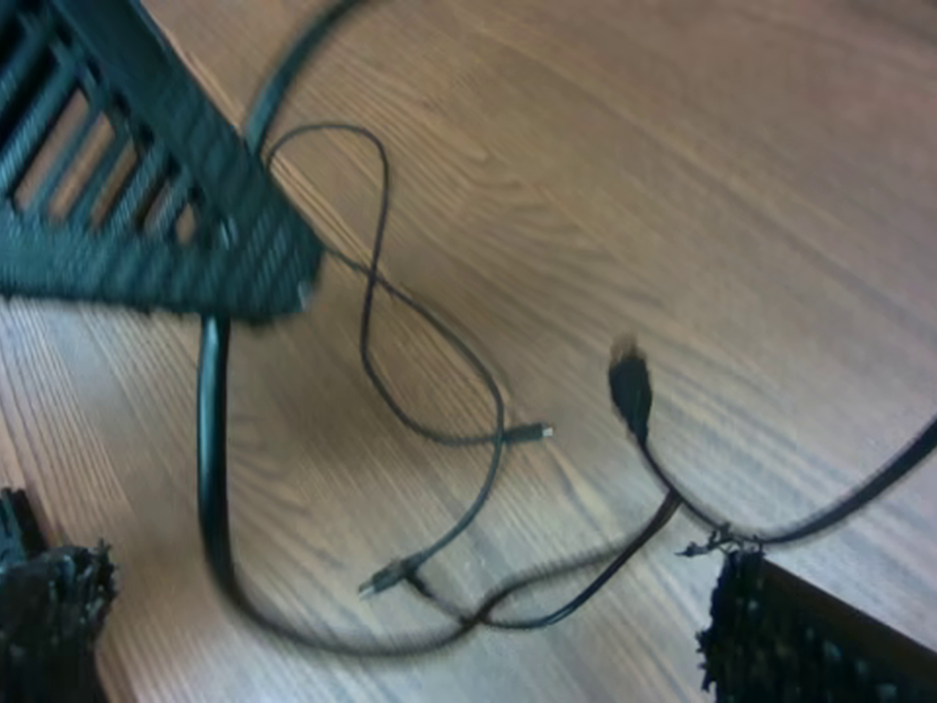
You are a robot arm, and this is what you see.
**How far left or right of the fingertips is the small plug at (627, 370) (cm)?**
13.7 centimeters to the right.

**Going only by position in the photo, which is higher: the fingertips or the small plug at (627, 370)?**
The small plug at (627, 370).

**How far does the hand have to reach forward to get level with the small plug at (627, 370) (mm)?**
About 304 millimeters.

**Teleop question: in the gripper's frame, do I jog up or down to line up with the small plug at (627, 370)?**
Down.

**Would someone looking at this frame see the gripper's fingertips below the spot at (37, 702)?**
No.

